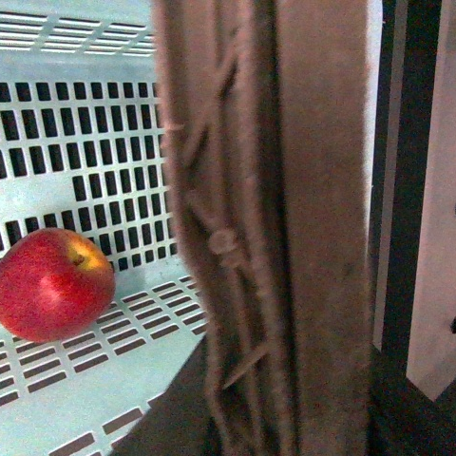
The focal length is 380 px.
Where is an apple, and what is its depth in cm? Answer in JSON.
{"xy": [51, 287], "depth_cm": 25.7}
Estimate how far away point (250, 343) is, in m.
0.070
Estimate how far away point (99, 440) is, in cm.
21.8
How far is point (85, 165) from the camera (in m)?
0.314
